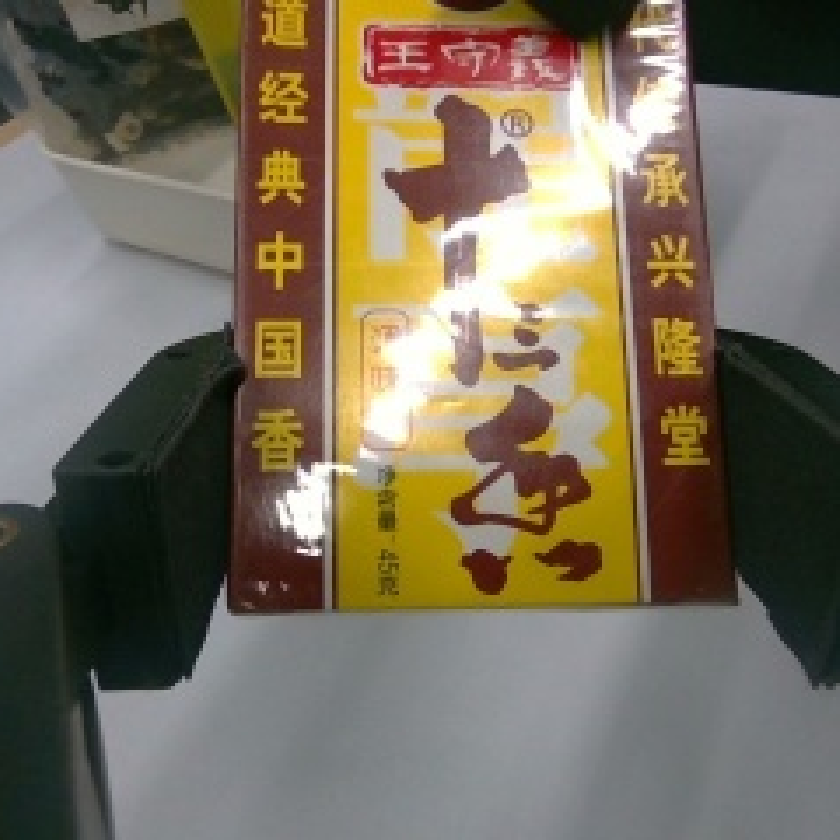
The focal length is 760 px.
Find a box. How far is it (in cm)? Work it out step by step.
Pixel: (477, 460)
Edge pixels: (236, 306), (712, 306)
Span in pixels = 712 − 236 = 476 px
Physical span ≈ 5.5 cm
Depth = focal length × physical span / span in pixels = 760 × 5.5 / 476 = 8.8 cm
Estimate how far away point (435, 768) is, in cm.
17.6
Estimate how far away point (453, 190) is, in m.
0.091
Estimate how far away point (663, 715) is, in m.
0.178
